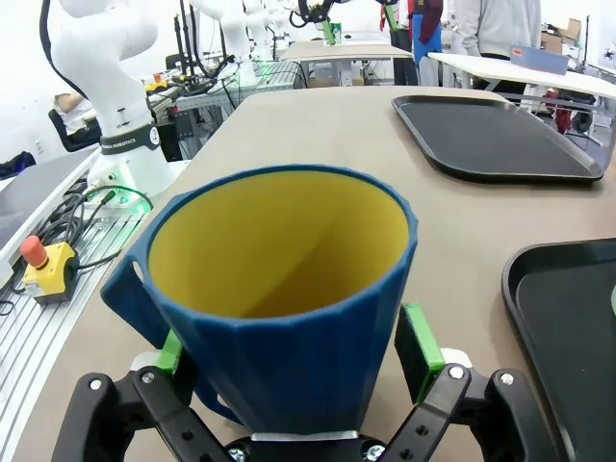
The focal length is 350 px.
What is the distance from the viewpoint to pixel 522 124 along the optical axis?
0.51 m

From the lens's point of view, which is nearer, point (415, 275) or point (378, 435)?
point (378, 435)

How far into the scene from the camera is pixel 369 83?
13.144ft

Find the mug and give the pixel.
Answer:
(289, 318)

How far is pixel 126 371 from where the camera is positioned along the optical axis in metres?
0.19

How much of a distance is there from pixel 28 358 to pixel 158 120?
208.9cm

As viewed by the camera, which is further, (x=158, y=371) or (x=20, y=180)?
(x=20, y=180)

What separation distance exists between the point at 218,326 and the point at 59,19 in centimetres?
76.4

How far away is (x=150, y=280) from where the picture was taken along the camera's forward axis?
0.260 ft

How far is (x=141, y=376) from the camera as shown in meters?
0.09

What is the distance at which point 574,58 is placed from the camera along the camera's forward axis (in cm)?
281.4

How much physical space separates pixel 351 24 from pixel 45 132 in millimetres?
3510

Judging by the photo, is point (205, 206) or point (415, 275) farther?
point (415, 275)

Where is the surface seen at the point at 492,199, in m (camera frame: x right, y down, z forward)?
(0.186, -0.041, 0.319)

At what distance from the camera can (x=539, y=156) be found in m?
0.40

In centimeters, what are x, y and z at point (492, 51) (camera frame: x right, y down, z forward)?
(93.5, -96.0, 141.9)

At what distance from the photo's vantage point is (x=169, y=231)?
0.11 m

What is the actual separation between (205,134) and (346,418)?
2.21m
